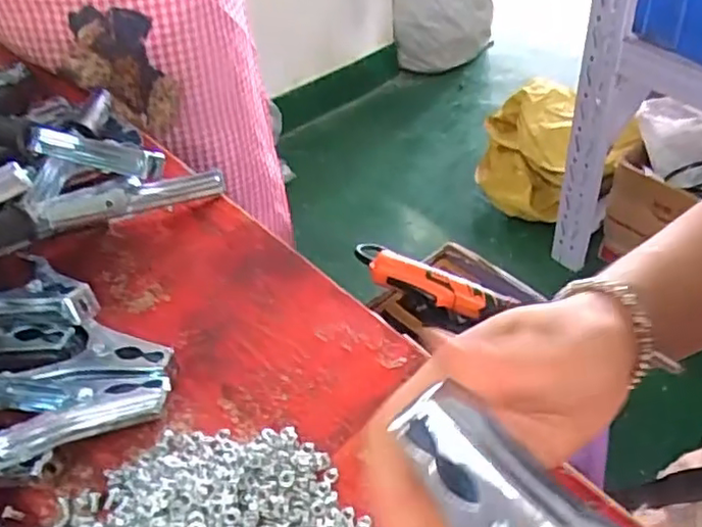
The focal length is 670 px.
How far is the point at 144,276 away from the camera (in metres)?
0.505

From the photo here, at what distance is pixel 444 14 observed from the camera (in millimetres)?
2293

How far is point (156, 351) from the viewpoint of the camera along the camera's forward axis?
42.0 centimetres

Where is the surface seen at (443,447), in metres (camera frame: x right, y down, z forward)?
(0.027, 0.053, 0.189)

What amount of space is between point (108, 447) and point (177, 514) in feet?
0.281

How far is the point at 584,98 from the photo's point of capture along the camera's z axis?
131.2 centimetres

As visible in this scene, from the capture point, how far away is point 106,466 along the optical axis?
1.278 ft

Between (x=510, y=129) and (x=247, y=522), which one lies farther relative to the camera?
(x=510, y=129)

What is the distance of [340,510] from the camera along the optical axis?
0.348m

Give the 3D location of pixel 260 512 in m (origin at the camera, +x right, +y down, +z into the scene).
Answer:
(-0.045, 0.127, 0.344)

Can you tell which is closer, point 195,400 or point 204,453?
point 204,453

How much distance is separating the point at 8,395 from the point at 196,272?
0.478 feet

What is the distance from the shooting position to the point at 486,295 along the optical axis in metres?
0.764

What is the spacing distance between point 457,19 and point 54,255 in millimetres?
2080

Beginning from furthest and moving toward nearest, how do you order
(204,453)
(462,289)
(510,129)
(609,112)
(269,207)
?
(510,129) > (609,112) > (269,207) > (462,289) > (204,453)

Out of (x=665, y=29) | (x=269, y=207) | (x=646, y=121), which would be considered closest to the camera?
(x=269, y=207)

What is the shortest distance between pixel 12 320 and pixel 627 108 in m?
1.218

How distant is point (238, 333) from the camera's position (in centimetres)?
45.6

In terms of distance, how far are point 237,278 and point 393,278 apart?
34.0 cm

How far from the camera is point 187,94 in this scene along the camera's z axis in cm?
72.0

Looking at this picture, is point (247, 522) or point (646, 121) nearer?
point (247, 522)

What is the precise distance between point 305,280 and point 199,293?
0.247 feet

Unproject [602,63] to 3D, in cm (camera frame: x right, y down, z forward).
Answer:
(47.8, -37.8, 122.2)
